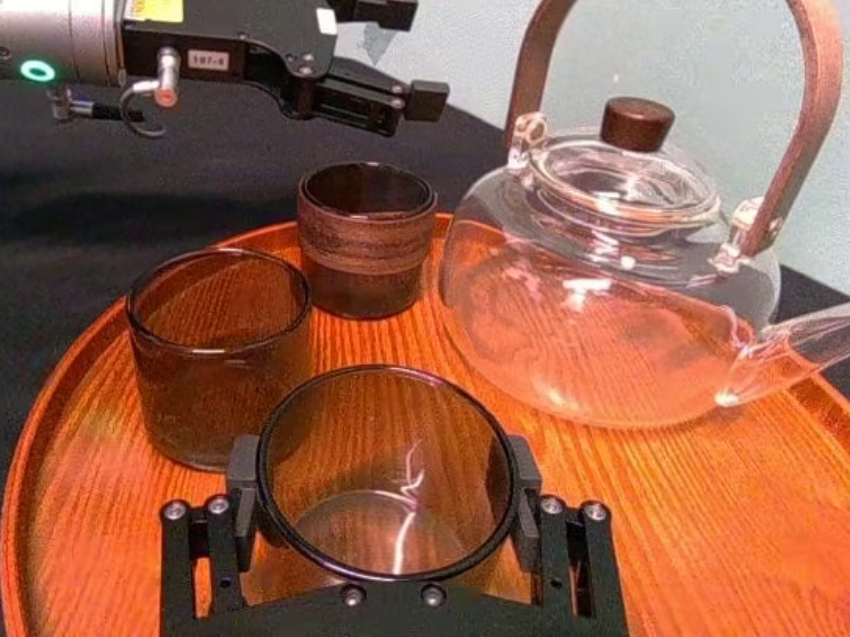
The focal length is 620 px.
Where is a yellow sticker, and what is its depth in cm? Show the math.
Location: (160, 3)
Opposite edges: (128, 1), (184, 6)
Apparent span = √((184 − 128)² + (6 − 1)²) = 56 px
True span ≈ 2.5 cm
Distance from the camera = focal length × true span ÷ apparent span = 620 × 2.5 ÷ 56 = 27.7 cm
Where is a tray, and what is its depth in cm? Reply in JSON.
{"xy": [731, 514], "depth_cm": 22.9}
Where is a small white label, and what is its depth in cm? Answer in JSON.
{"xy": [202, 61], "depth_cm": 29.2}
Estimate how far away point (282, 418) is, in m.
0.18
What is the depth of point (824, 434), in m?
0.27
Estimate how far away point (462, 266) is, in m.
0.28
